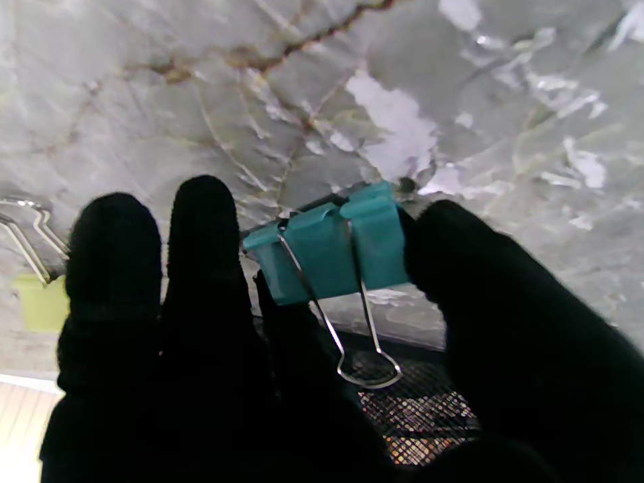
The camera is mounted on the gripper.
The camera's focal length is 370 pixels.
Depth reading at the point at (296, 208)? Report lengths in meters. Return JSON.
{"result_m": 0.11}
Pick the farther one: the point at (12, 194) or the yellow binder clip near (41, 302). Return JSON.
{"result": "yellow binder clip near (41, 302)"}
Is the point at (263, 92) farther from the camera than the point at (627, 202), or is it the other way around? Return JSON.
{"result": "point at (627, 202)"}
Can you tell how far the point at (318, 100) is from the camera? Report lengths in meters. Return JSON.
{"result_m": 0.08}
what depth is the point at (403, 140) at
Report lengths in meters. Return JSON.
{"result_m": 0.09}
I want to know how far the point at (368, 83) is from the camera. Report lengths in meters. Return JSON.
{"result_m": 0.08}
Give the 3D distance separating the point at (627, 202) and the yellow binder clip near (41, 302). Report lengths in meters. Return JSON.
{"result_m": 0.22}
